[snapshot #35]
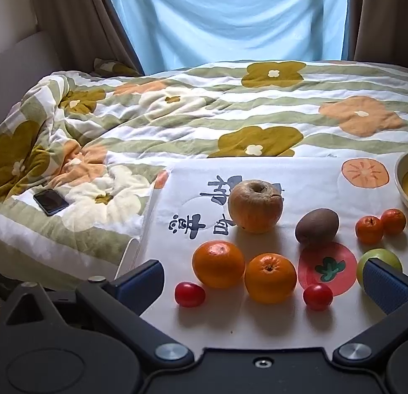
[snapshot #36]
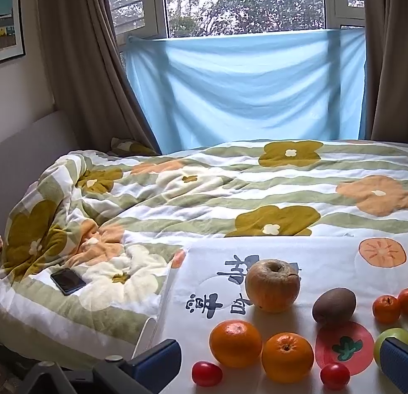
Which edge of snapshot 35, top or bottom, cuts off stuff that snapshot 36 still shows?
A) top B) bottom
A

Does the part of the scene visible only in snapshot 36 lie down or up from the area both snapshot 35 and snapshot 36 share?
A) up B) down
A

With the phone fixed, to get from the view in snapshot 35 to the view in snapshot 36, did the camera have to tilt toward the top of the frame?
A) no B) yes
B

